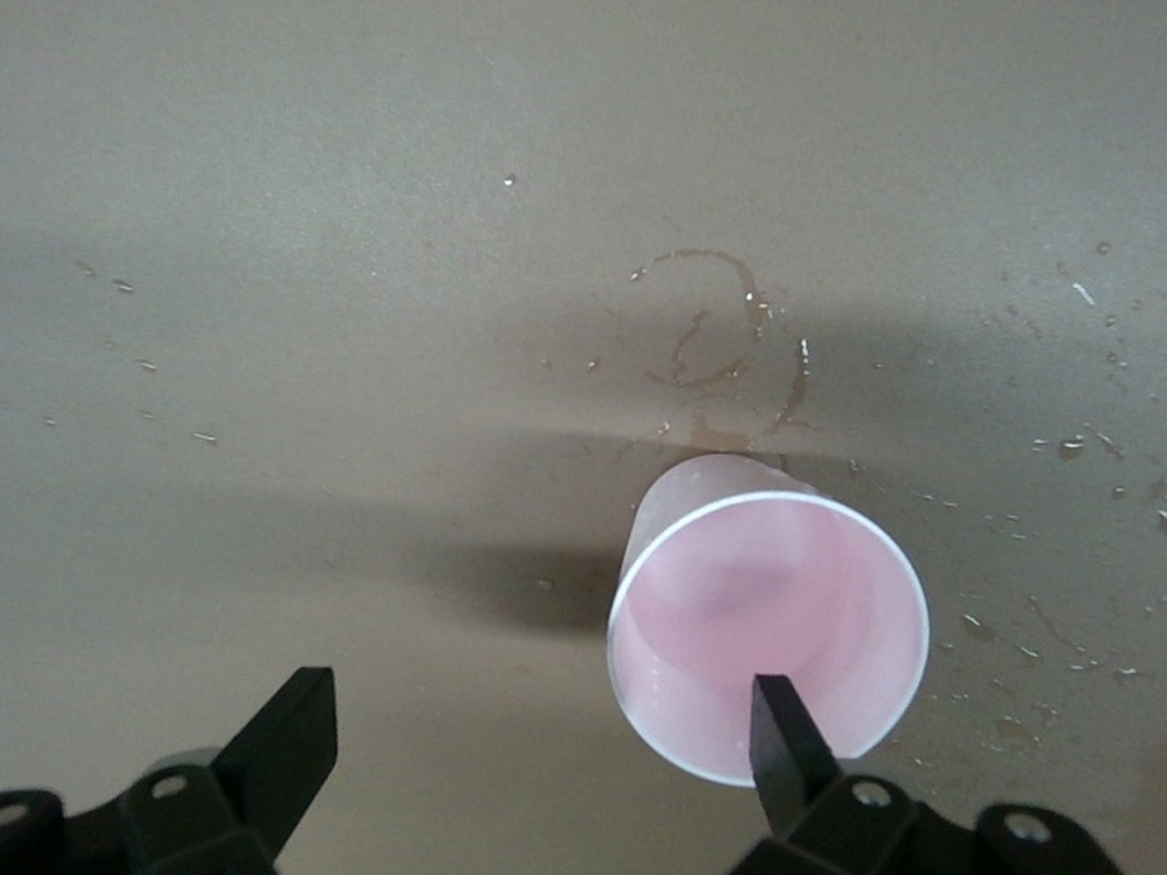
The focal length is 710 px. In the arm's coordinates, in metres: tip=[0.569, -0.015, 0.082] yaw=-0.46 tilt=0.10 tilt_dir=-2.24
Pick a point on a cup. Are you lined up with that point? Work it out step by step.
Cup: pixel (752, 575)
Going straight down, the gripper lands at: (565, 572)
Error right in the picture ~ 0.066 m
Error up in the picture ~ -0.001 m
Picture right, in the arm's axes = (cos(yaw), sin(yaw)) = (cos(-0.46), sin(-0.46)) = (0.896, -0.444)
Picture up, in the arm's axes = (-sin(yaw), cos(yaw)) = (0.444, 0.896)
Move = error right * picture right + error up * picture up = 0.066 * (0.896, -0.444) + (-0.001) * (0.444, 0.896) = (0.059, -0.030) m
Target = tip + move = (0.569, -0.015) + (0.059, -0.030) = (0.628, -0.045) m
Length of the move = sqrt(0.059**2 + (-0.030)**2) = 0.066 m
Lined up (within 0.02 m)? 0.066 >= 0.02, so no
